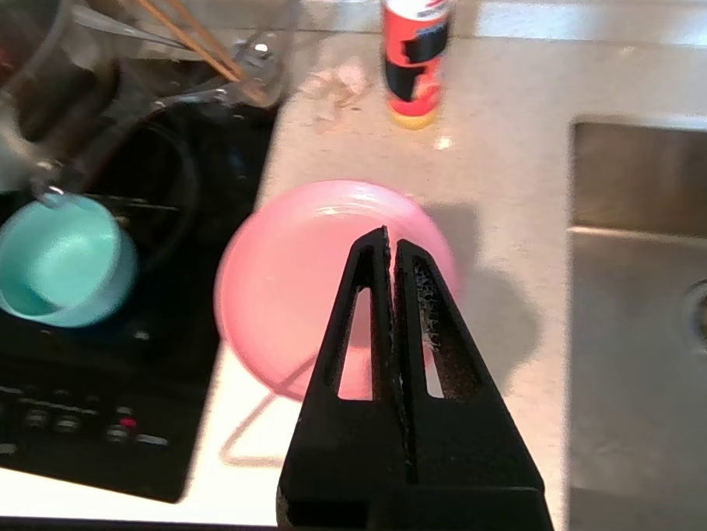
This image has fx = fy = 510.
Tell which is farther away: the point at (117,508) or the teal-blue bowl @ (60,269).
teal-blue bowl @ (60,269)

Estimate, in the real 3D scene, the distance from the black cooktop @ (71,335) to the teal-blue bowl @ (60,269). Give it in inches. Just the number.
2.4

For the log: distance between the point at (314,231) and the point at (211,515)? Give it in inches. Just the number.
9.9

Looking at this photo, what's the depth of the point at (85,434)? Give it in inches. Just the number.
16.3

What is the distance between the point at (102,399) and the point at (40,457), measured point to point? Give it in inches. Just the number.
2.6

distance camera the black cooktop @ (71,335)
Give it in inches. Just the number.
17.6

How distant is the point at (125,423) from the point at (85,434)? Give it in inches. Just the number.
1.4

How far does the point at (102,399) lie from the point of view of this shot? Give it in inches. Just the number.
16.7

